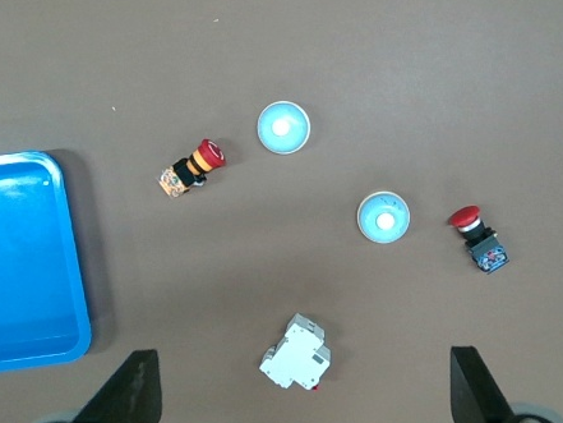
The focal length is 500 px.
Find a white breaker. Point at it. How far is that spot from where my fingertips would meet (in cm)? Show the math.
Where the fingertips would meet: at (305, 357), depth ≈ 16.4 cm
White breaker: at (298, 354), depth ≈ 59.6 cm
Forward = object depth - fingertip depth = 59.6 - 16.4 = 43.2 cm
Right of the fingertips ≈ -3.7 cm
Down from the fingertips ≈ 15.5 cm
Total distance = √(forward² + right² + down²) = √(43.2² + (-3.7)² + 15.5²) = 46.0 cm
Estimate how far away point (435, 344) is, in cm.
62.6
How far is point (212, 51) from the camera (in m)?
0.599
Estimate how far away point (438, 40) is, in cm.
59.4
